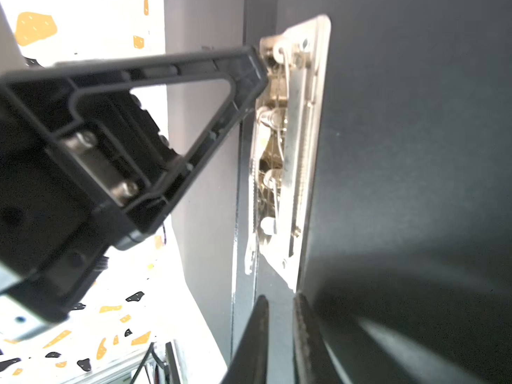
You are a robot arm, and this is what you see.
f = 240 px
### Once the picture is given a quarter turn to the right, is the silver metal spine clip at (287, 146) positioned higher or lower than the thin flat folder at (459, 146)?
higher

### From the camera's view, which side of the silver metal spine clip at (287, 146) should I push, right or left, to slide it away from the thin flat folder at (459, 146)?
right

